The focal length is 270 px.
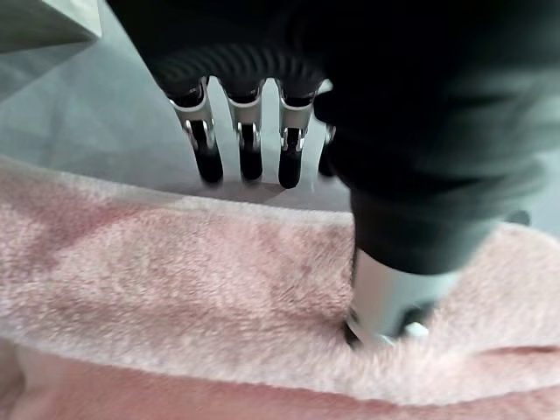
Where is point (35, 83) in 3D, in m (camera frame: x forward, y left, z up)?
(0.147, 0.137, 0.078)

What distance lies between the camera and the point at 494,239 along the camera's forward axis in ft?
0.423

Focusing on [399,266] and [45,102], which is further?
[45,102]

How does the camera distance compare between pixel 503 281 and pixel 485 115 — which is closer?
pixel 485 115

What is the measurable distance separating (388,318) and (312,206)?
0.077 meters

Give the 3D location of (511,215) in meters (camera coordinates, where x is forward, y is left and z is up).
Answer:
(0.160, -0.132, 0.006)

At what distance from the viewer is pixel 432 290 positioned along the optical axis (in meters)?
0.076

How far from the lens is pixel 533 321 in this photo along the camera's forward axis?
4.70 inches

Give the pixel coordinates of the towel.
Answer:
(176, 288)

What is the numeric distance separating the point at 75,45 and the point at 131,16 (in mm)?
130

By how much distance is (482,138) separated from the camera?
4.7cm

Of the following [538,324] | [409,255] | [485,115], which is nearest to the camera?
[485,115]

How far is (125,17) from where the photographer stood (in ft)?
0.206

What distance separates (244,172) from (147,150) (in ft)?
0.185

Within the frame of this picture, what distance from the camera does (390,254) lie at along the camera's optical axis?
0.071 meters

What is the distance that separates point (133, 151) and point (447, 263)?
0.163 metres

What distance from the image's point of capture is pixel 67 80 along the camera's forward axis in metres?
0.149

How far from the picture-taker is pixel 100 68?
15.2 centimetres
